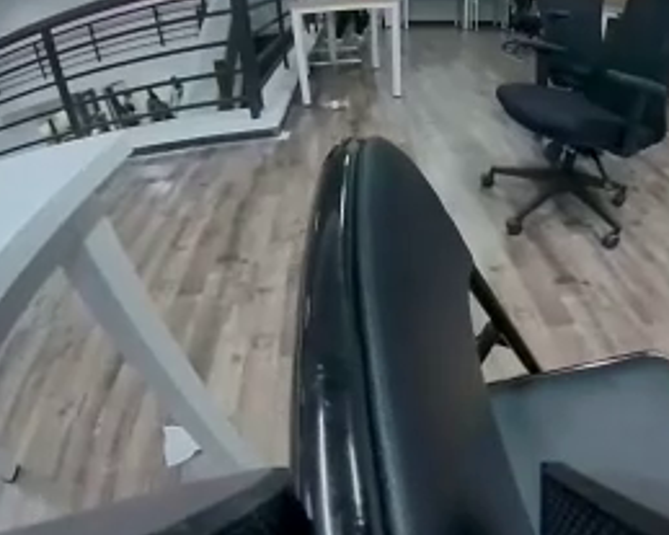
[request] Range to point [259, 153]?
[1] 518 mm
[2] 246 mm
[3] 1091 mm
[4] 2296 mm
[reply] 4
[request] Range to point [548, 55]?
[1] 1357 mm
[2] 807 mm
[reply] 1
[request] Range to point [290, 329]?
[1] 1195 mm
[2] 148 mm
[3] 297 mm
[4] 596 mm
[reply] 1
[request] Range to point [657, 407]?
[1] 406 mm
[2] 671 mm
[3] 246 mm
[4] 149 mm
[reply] 1
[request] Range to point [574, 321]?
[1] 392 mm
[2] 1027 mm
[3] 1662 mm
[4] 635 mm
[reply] 2
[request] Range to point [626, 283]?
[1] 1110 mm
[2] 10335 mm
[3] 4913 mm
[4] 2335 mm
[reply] 1
